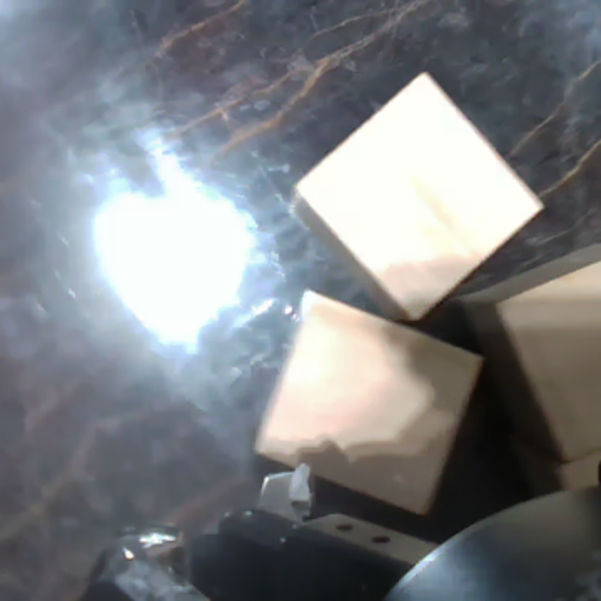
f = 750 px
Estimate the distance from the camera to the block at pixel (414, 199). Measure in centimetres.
25.3 cm.
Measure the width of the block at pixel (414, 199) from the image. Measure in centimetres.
6.1 cm.
